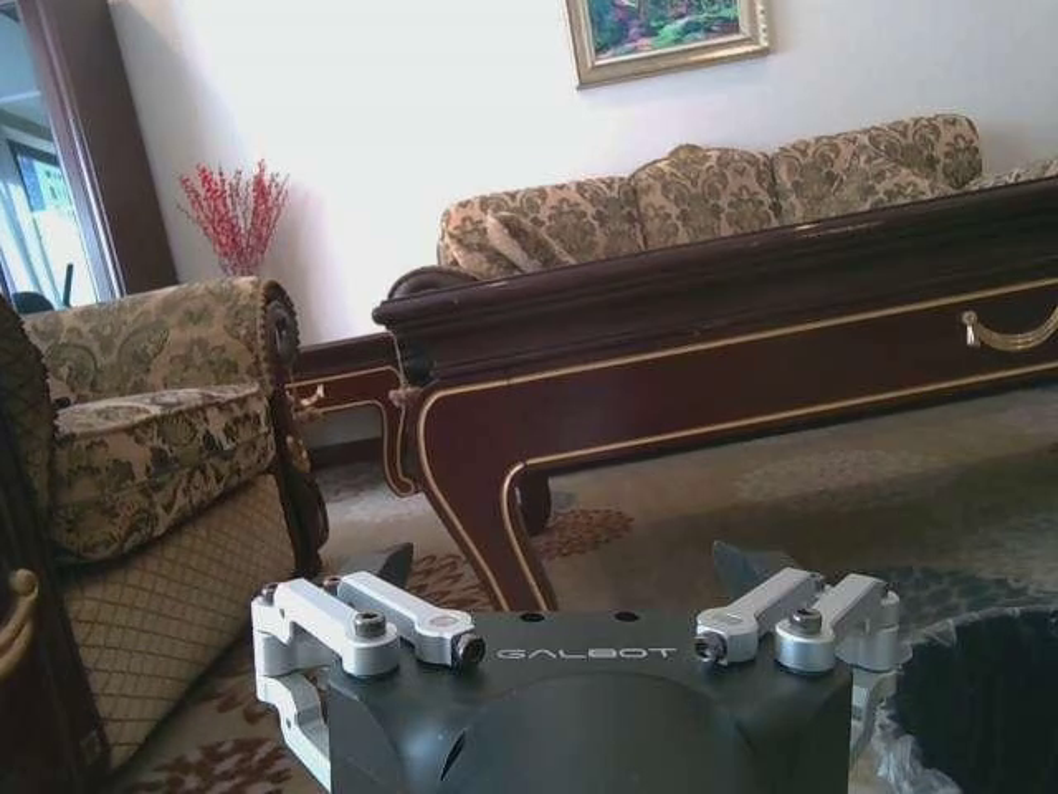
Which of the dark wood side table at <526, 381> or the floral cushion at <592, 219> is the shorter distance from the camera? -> the dark wood side table
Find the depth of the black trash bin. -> 34.8 cm
